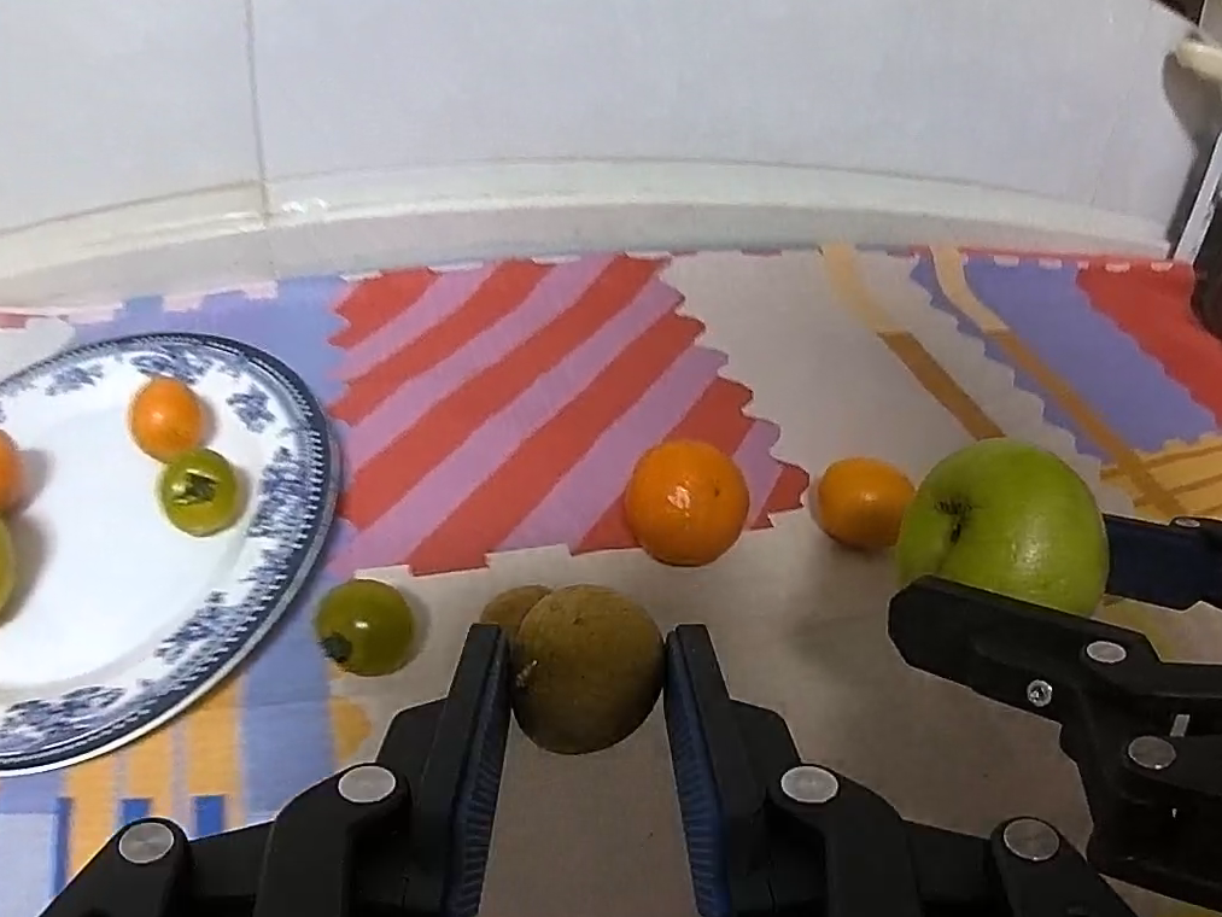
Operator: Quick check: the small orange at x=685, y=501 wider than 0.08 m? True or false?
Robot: false
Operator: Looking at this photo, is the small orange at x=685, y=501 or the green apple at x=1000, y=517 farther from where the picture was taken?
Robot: the small orange
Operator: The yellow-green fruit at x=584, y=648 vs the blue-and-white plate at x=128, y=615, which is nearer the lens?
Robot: the yellow-green fruit
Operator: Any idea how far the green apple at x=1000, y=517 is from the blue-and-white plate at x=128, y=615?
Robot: 24.8 cm
